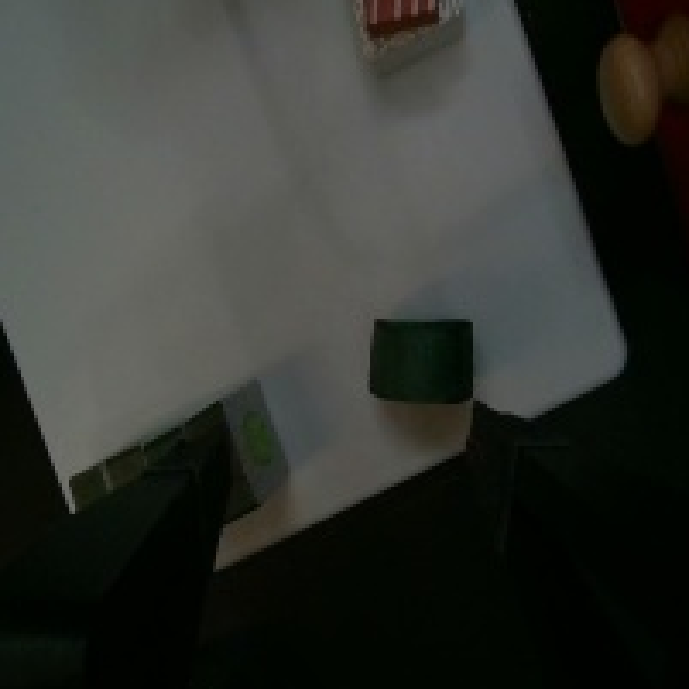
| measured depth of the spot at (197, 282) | 245 millimetres |
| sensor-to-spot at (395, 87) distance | 218 millimetres |
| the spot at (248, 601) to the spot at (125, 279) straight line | 130 millimetres |
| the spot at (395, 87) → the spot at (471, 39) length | 31 millimetres |
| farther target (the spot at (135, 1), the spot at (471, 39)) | The spot at (135, 1) |
